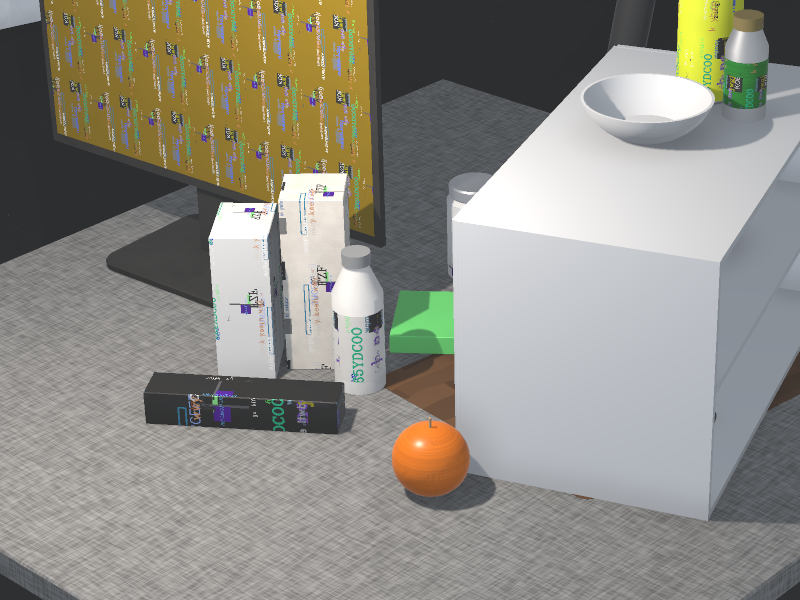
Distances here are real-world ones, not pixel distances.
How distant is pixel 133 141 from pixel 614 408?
0.79m

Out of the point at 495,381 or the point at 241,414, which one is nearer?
the point at 495,381

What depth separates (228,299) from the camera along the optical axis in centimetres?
227.0

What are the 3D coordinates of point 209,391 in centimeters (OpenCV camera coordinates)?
(-19.3, 9.3, 222.1)

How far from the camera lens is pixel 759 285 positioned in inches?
85.75

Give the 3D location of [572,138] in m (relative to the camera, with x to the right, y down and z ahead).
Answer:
(0.172, -0.161, 2.187)

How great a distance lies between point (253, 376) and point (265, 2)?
400 millimetres

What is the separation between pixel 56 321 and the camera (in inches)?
96.34

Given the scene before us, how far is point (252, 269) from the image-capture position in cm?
225.2

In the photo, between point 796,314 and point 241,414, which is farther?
point 796,314

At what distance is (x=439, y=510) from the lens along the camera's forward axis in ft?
6.83

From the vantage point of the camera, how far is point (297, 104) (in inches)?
93.32

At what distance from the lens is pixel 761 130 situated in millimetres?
2193

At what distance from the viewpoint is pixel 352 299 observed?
7.327 feet

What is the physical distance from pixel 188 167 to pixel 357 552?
666 millimetres

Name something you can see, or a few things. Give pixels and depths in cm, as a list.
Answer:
- box [247, 289]: 226.3 cm
- bottle [746, 69]: 218.5 cm

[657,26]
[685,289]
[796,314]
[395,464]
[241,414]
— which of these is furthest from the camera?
[657,26]

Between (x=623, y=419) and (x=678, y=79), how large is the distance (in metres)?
0.39
